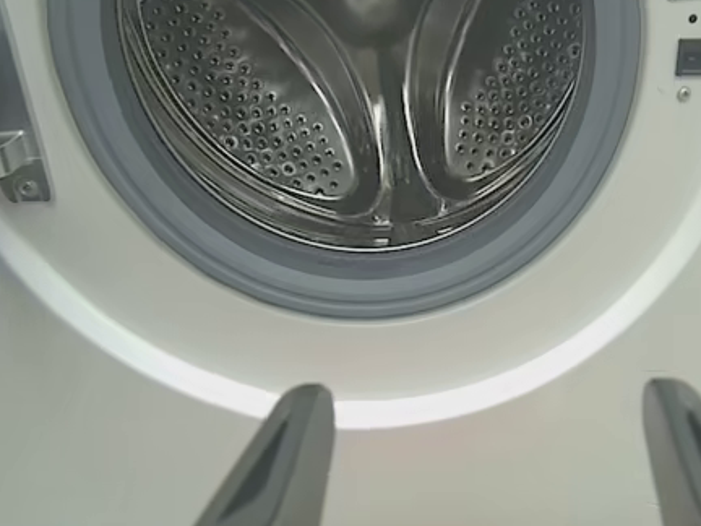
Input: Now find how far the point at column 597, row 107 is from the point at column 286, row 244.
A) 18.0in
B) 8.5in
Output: B) 8.5in
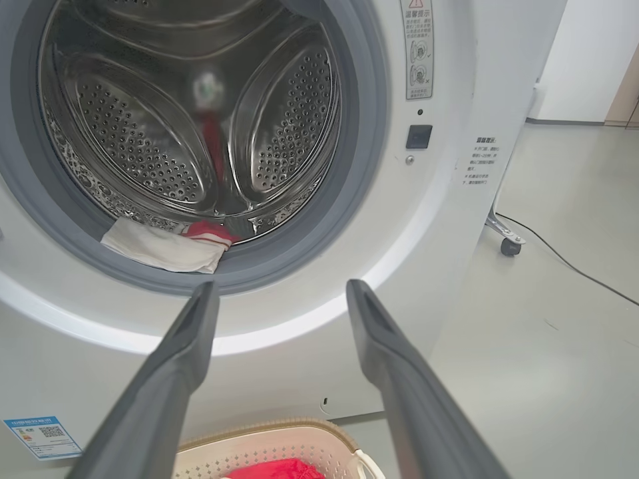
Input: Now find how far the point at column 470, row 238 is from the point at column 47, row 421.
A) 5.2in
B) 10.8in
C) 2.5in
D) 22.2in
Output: D) 22.2in
